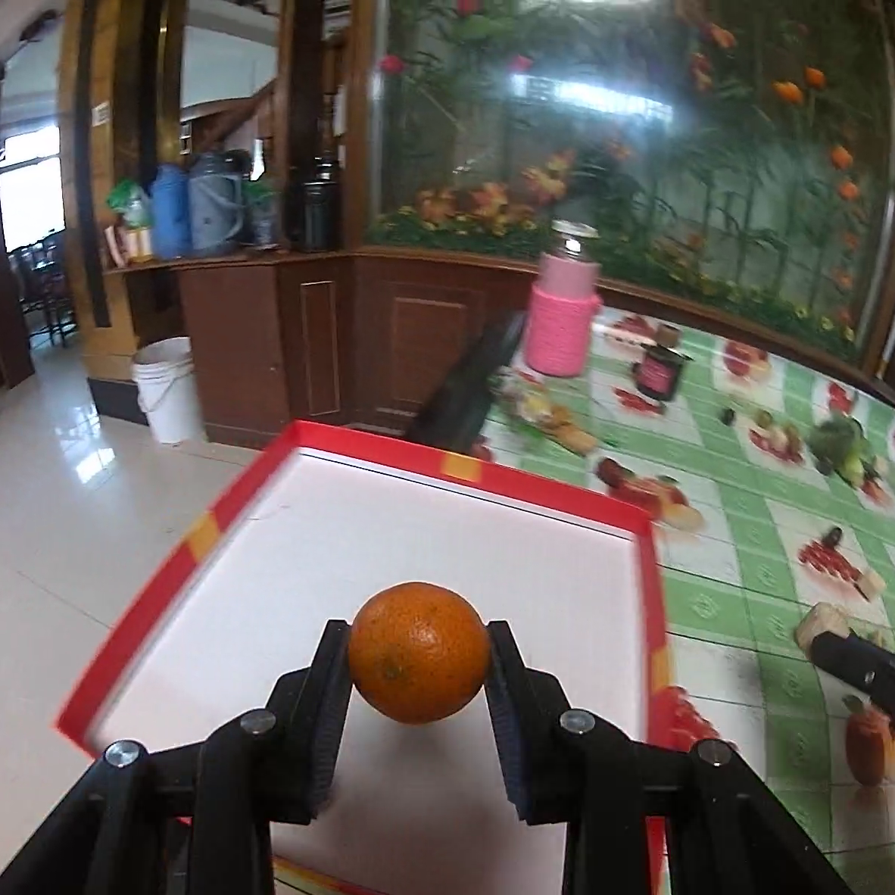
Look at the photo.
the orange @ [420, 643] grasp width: 0.033m.
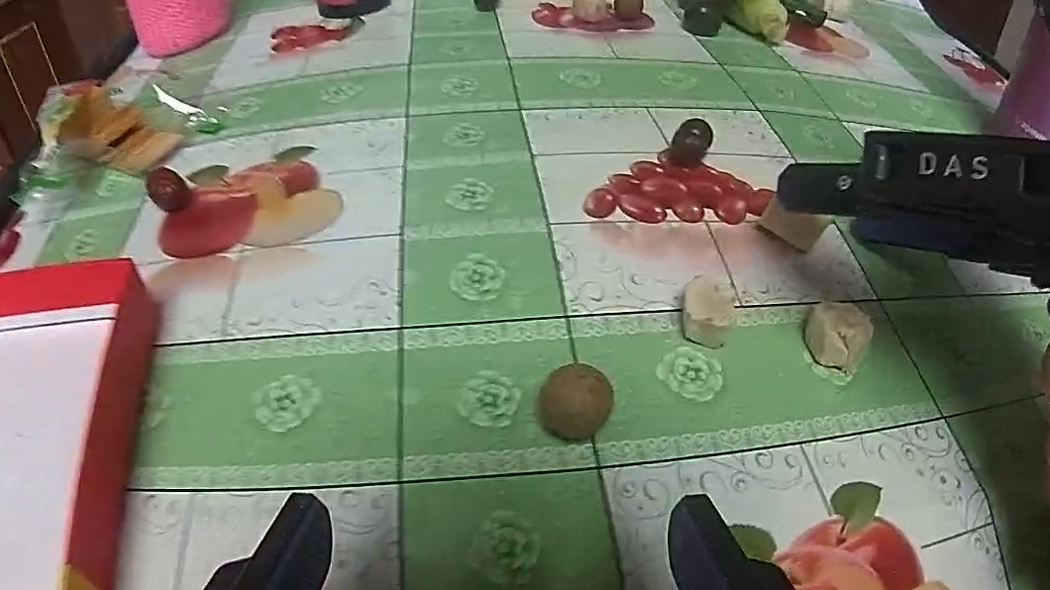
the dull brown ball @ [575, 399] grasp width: 0.021m.
